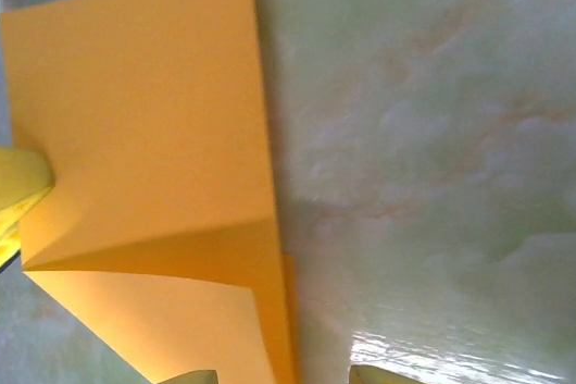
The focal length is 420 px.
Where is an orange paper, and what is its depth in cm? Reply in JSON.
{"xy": [136, 83], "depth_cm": 15.4}
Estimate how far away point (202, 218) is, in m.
0.150
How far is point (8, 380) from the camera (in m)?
0.379
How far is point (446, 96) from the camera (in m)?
0.113
